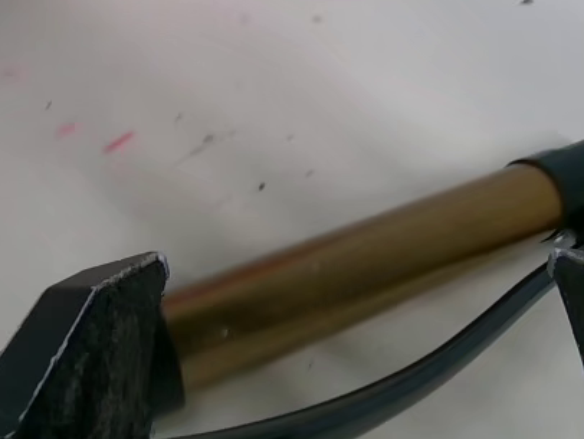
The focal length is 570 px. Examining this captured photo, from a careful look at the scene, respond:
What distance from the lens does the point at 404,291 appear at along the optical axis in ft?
0.58

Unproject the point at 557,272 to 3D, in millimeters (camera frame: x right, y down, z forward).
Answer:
(48, 10, 101)

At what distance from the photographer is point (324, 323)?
0.17 meters

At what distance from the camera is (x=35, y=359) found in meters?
0.06

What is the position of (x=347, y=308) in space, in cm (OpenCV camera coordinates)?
(1.7, 2.7, 16.8)

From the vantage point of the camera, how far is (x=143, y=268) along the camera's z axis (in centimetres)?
9.1

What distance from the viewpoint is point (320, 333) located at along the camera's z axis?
0.17 metres

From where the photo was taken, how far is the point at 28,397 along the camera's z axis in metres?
0.06

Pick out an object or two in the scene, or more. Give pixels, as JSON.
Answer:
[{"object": "hose", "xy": [320, 416]}]

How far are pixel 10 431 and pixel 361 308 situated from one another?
0.12 m

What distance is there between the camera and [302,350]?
178mm

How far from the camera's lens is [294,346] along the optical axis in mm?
164
